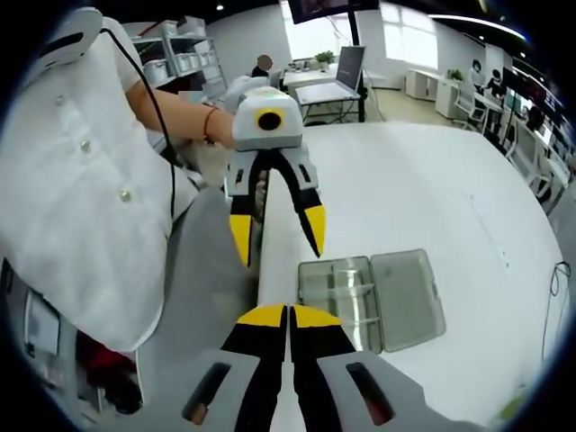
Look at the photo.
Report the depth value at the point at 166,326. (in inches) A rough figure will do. 7 in.
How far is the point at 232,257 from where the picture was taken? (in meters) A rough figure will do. 0.34 m.
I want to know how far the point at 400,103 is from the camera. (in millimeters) 2744 mm.
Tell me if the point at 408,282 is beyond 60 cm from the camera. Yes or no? No.
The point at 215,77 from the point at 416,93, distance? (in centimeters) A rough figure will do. 419 cm.
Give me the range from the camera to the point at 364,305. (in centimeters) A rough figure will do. 28 cm.
